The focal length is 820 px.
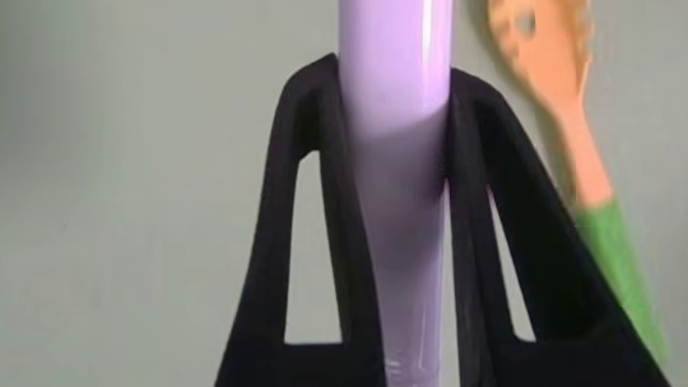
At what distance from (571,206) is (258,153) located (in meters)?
0.127

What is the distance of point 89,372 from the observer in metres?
0.280

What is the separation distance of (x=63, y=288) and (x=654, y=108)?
0.801 feet

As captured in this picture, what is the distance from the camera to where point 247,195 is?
11.64 inches

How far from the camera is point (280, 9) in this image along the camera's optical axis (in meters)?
0.300

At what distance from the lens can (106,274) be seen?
28.2 cm

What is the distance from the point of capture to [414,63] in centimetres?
10.2

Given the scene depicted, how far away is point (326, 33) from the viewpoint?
11.98 inches

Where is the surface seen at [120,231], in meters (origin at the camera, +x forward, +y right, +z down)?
(0.283, -0.077, 0.012)

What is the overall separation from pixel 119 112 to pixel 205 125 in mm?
30

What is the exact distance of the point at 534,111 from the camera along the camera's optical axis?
1.077ft

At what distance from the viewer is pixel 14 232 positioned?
0.273 meters

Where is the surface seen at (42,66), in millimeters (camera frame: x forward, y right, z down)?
(276, -103, -43)

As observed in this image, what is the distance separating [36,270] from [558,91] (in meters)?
0.205

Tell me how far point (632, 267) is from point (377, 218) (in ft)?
0.844

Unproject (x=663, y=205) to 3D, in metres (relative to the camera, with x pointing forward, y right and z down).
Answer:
(0.345, 0.132, 0.004)

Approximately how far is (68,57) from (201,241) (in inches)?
3.09

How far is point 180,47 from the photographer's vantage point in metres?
0.289
